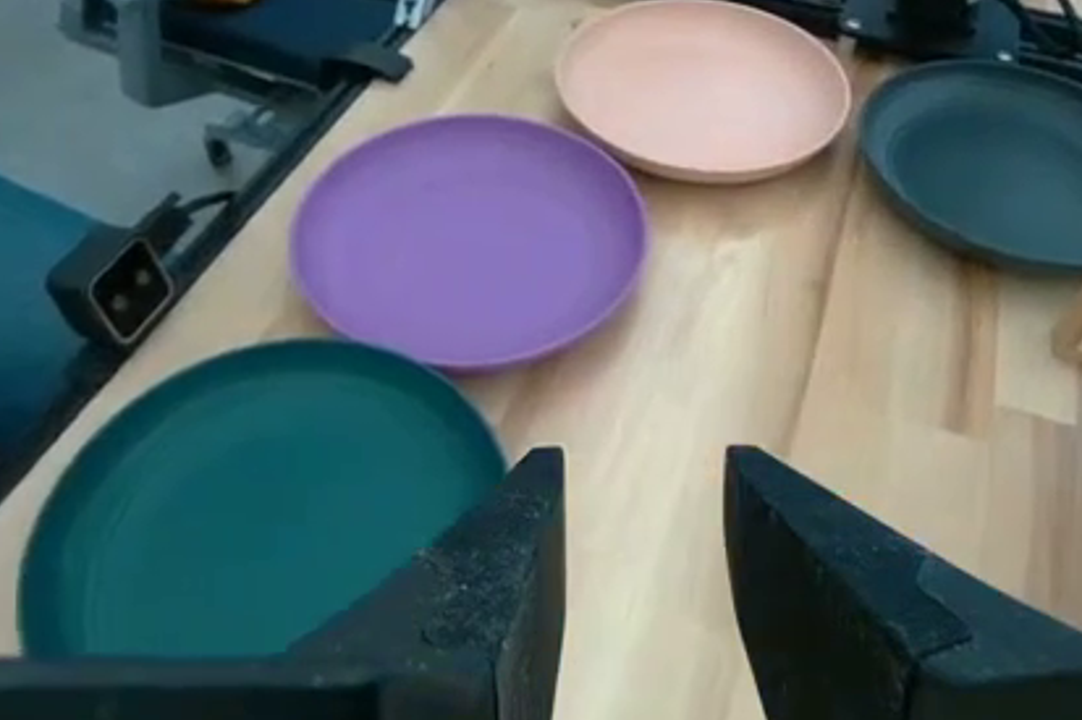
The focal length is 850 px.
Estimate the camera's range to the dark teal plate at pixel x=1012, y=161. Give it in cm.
about 54.7 cm
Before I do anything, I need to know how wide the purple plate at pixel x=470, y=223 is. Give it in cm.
about 19.8 cm
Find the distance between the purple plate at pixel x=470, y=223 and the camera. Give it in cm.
about 50.4 cm
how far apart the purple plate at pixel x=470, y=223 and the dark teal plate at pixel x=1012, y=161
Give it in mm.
about 353 mm
